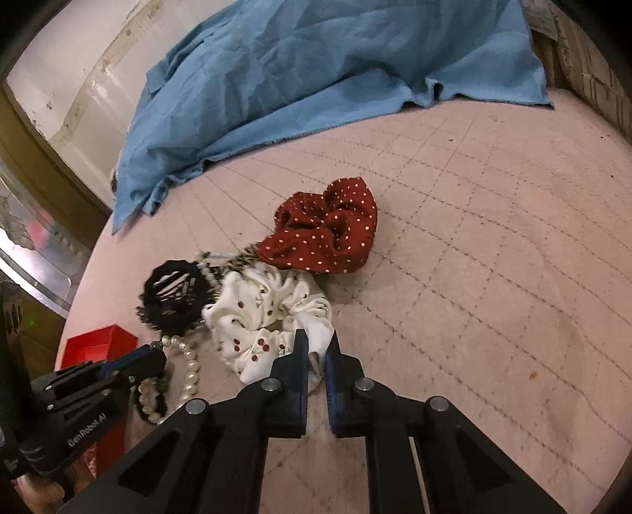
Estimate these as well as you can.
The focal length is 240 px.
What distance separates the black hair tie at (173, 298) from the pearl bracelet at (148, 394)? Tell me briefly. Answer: ~9.4 cm
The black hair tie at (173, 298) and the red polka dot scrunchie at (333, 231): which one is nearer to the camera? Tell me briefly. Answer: Closer: the red polka dot scrunchie
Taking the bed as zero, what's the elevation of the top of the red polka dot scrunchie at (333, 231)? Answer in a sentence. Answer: It reaches 3.9 cm.
